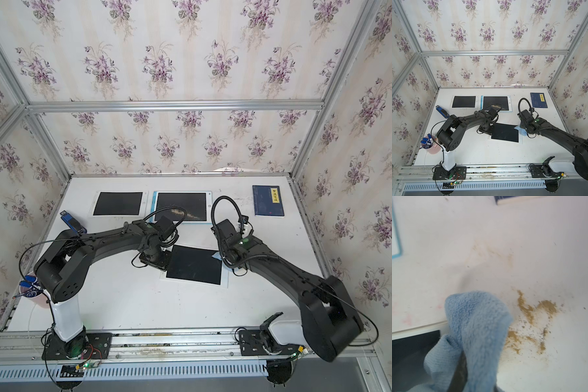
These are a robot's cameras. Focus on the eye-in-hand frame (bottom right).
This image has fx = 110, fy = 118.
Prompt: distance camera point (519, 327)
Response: 19.6 centimetres

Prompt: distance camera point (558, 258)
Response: 22.9 centimetres

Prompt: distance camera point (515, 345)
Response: 19.0 centimetres

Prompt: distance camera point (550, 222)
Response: 23.9 centimetres

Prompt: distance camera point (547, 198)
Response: 24.7 centimetres

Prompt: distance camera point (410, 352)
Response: 15.6 centimetres

